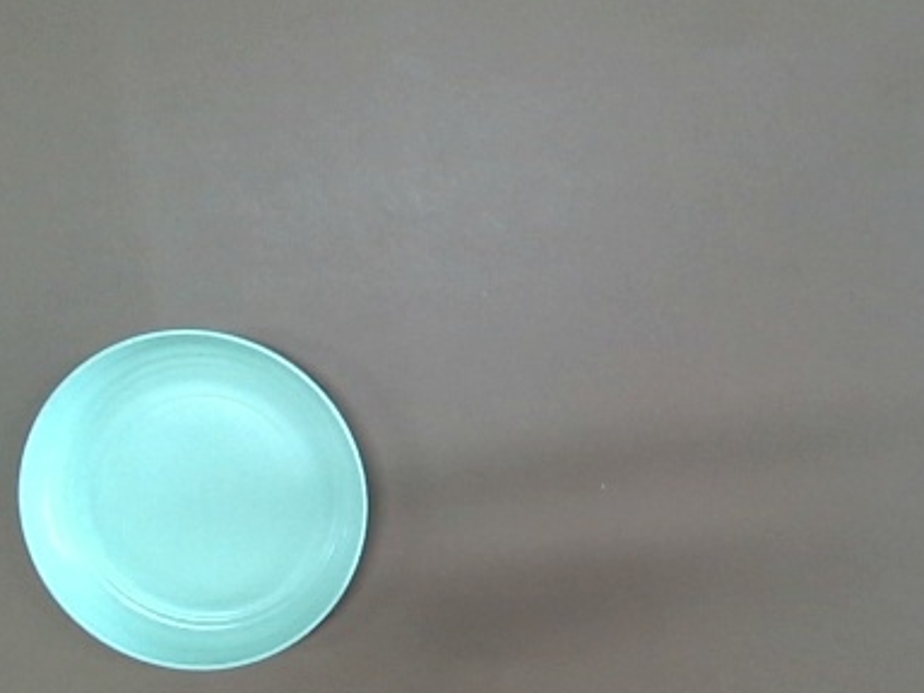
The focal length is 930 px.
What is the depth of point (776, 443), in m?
0.55
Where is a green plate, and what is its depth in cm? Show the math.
Pixel: (193, 499)
Opposite edges: (18, 500), (369, 500)
Size in the image = 369 - 18 = 351 px
Physical size: about 19.9 cm
Distance = focal length * physical size / size in the image = 930 * 19.9 / 351 = 52.7 cm
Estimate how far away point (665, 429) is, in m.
0.55
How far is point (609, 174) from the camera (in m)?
0.53
